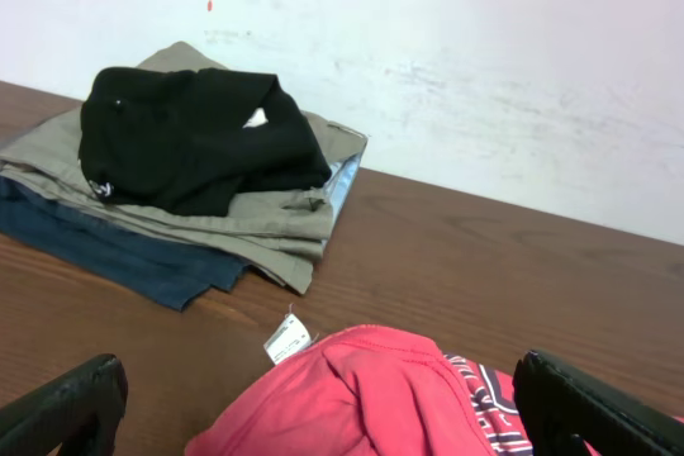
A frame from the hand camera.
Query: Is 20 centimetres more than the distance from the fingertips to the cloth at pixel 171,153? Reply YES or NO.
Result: NO
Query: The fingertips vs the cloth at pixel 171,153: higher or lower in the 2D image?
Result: lower
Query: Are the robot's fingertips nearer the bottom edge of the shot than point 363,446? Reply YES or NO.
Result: NO
